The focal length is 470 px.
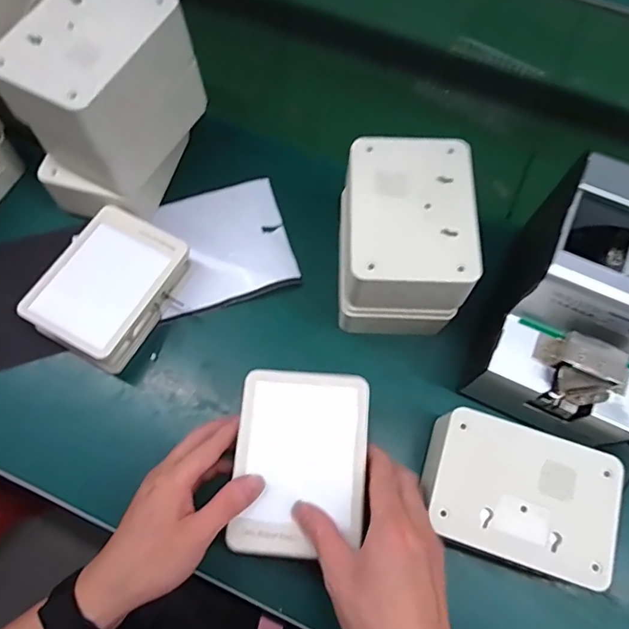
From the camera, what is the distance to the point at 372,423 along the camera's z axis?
449mm

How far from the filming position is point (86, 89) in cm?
36.3

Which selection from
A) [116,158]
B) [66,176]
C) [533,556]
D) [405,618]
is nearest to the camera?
[405,618]

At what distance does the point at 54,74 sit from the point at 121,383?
0.262 metres

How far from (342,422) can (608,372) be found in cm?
20.2

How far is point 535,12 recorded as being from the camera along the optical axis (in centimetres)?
65.2

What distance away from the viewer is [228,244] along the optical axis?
0.500 m

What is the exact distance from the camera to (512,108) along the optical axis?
0.610 meters

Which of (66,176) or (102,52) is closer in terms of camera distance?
(102,52)

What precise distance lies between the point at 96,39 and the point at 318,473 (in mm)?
384

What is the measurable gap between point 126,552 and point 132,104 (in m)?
0.349

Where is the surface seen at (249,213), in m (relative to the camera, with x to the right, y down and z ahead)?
(-0.071, -0.108, 0.514)

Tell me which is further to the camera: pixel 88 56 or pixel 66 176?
pixel 66 176

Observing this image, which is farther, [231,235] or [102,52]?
[231,235]

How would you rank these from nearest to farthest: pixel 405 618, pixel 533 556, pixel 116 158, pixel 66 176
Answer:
pixel 405 618
pixel 533 556
pixel 116 158
pixel 66 176

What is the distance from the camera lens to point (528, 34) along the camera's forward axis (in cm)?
66.5

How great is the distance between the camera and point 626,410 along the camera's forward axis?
1.212 feet

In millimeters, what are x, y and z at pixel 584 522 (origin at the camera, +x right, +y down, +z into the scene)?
(204, 158, 358)

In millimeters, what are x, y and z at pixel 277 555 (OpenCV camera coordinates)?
(-28, 178, 342)

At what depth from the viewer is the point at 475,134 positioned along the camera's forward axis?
0.604 metres

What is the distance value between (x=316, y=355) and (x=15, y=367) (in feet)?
0.953

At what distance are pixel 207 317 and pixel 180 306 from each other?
3.3 cm

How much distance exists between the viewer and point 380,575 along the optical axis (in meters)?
0.295
